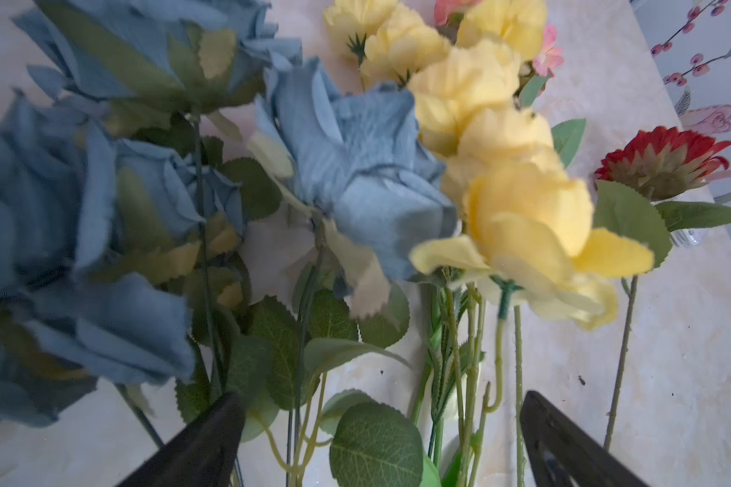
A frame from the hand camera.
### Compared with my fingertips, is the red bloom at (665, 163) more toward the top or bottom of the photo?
top

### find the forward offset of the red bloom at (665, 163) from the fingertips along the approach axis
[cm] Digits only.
22.0

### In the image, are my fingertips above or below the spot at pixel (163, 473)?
above

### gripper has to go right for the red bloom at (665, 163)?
yep

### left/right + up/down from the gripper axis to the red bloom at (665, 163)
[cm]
right by 27.5, up by 3.2

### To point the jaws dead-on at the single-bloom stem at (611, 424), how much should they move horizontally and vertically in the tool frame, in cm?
right by 21.2, down by 16.8

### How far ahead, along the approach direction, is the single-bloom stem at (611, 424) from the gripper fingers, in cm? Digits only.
10.4

